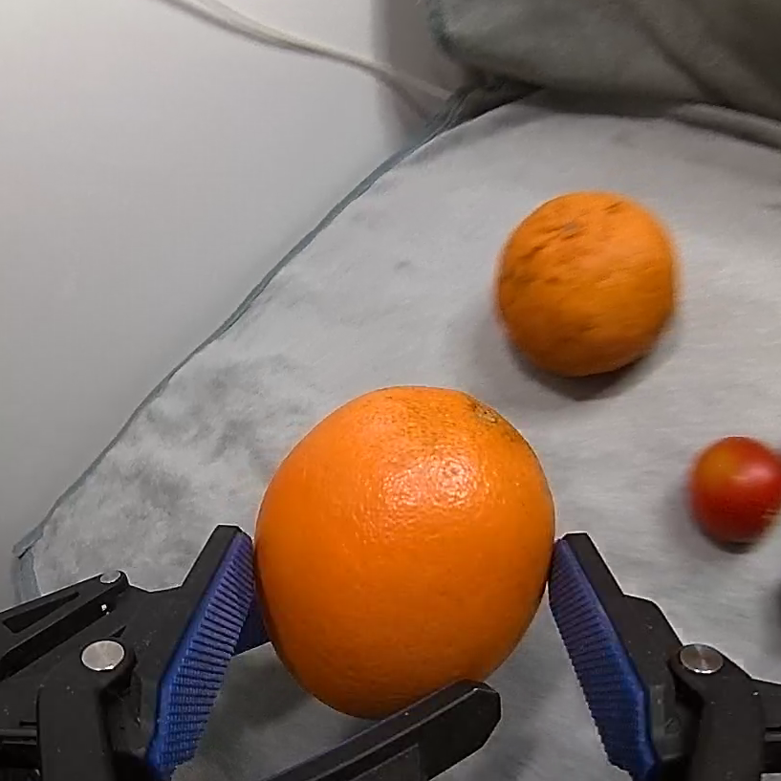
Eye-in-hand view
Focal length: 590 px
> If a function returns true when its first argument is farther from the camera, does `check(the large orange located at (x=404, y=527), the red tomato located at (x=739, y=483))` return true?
No
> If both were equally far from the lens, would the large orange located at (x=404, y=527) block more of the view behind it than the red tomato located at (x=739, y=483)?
Yes
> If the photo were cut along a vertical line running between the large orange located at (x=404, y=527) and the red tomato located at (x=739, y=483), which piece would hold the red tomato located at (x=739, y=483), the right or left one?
Right
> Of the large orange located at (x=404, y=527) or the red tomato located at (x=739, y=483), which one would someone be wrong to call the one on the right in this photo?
The large orange
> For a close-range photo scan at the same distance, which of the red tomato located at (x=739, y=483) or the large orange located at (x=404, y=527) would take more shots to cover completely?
The large orange
